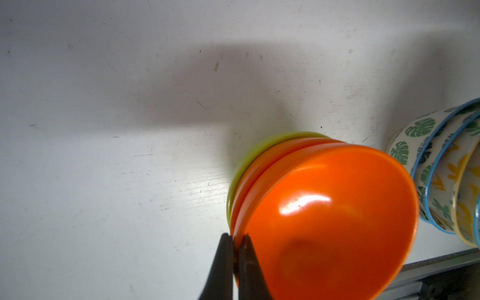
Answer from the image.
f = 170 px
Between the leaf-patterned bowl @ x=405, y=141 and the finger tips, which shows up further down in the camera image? The finger tips.
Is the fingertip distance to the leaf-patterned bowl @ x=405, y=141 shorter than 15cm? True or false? False.
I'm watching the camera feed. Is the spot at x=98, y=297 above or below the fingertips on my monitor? Below.
